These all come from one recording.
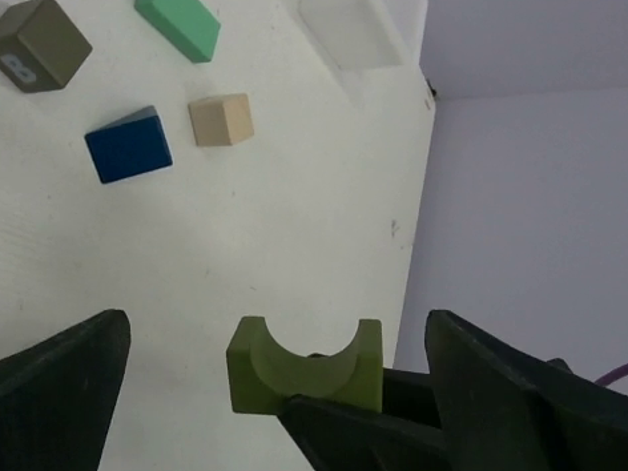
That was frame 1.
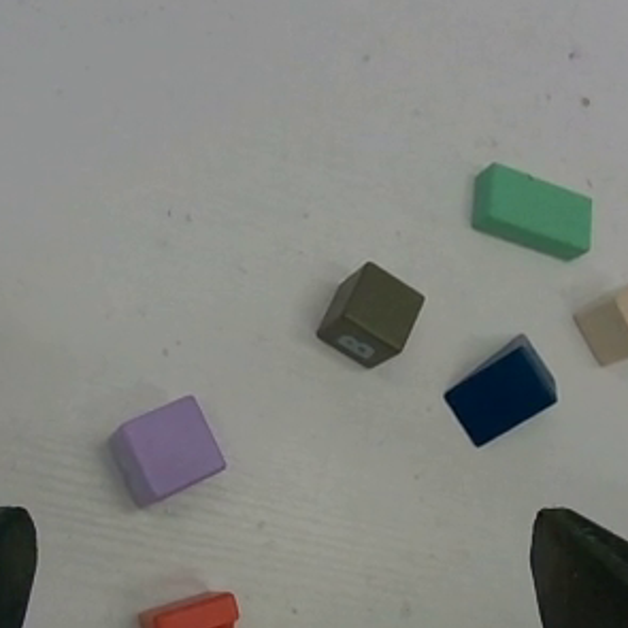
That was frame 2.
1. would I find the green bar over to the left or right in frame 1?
Left.
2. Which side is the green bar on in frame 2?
Right.
